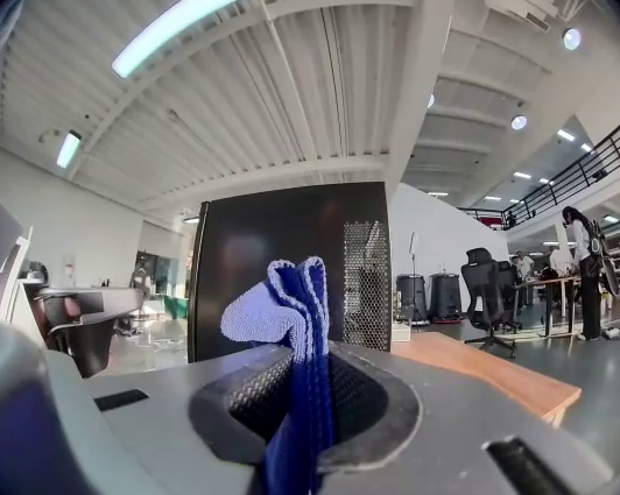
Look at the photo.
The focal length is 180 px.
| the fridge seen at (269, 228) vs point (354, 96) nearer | The fridge seen at (269, 228). |
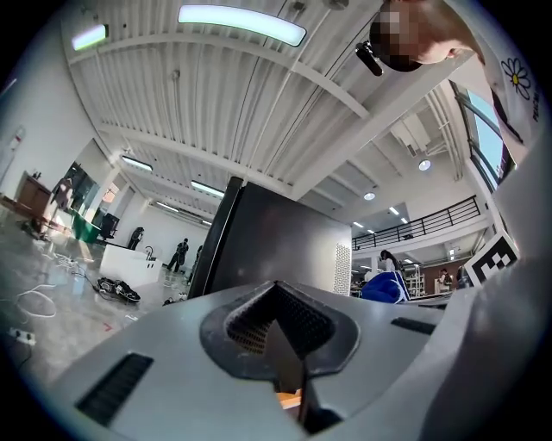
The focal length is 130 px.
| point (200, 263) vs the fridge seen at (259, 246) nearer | Point (200, 263). |
